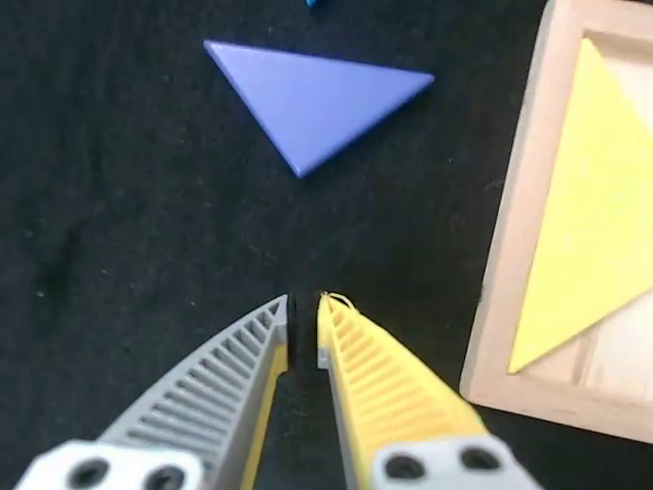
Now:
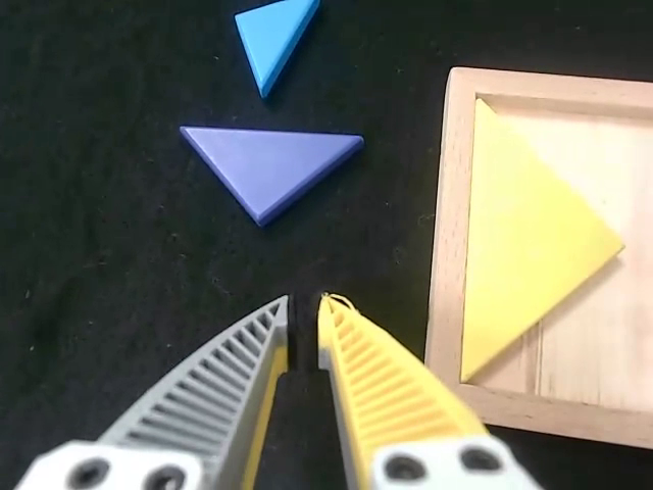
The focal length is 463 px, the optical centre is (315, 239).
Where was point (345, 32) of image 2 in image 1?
out of view
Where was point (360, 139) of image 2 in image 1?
[428, 78]
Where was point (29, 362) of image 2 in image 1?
[38, 309]
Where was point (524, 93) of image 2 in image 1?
[641, 33]
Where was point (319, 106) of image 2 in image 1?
[381, 23]
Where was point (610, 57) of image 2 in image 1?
out of view
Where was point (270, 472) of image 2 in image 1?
[298, 438]
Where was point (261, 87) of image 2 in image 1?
out of view
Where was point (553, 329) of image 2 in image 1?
[615, 323]
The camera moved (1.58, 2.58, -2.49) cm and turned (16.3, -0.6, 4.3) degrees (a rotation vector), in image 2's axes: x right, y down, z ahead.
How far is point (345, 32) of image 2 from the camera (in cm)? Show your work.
Match in image 1: out of view, so can't triangulate
Depth by eye ~ 18.0 cm
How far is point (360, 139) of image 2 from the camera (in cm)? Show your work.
Match in image 1: (428, 78)
Lens distortion: small
With the camera's turn undone = (428, 78) rotated by (-16.3, 0.6, -4.3) degrees = (420, 208)
Parallax in y = 208 - 139 = 69 px
Pixels from centre = 208 - 239 = -31 px
Depth = (focal length * move down - pixels from centre * move ahead) / parallax = (463 * 2.58 - (-31) * (-2.49)) / 69 = (1194.54 - 77.19) / 69 = 1117.35 / 69 = 16.2 cm
